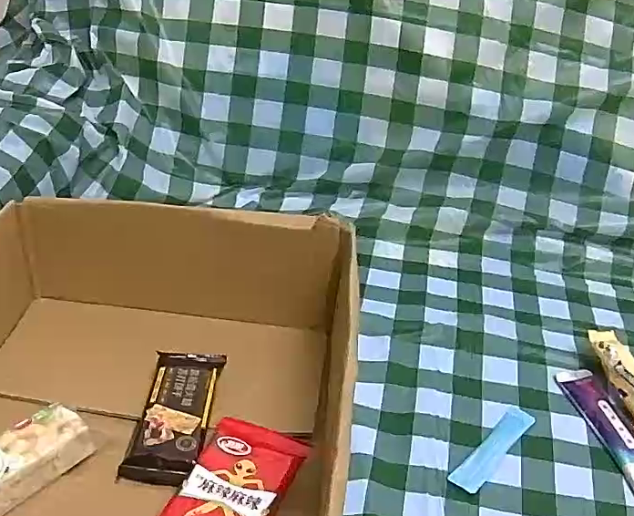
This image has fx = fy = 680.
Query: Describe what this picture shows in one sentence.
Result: An open cardboard box with a few packaged snacks inside sits on a green-and-white checked cloth, with more small packets lying to its right.
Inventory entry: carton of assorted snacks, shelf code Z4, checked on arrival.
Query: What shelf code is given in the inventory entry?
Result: Z4
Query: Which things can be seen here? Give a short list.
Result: Cardboard box, several packets, checked cloth
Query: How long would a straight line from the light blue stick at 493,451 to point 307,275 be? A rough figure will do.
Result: ~202 millimeters
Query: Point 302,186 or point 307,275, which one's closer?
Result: Point 307,275
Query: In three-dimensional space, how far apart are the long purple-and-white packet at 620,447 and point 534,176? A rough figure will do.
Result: ~348 millimeters
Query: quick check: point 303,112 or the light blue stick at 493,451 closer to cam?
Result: The light blue stick at 493,451
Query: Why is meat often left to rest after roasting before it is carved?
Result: Resting helps the meat hold on to its juices when it is cut.
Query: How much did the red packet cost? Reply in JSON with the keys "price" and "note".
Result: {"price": null, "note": "The photo can't show what the red packet cost."}
